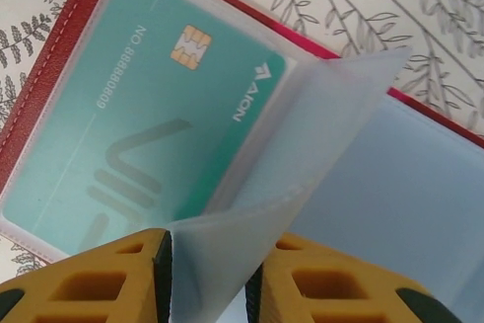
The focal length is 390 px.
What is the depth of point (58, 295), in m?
0.064
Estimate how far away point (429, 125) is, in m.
0.110
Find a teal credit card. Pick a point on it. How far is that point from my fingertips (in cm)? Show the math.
Where the fingertips would meet: pixel (208, 246), depth ≈ 9.4 cm
Teal credit card: pixel (167, 88), depth ≈ 11.6 cm
Ahead = object depth - fingertip depth = 11.6 - 9.4 = 2.2 cm
Right of the fingertips ≈ -1.2 cm
Down from the fingertips ≈ -3.9 cm
Distance = √(ahead² + right² + down²) = √(2.2² + (-1.2)² + (-3.9)²) = 4.6 cm
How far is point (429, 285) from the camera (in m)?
0.109
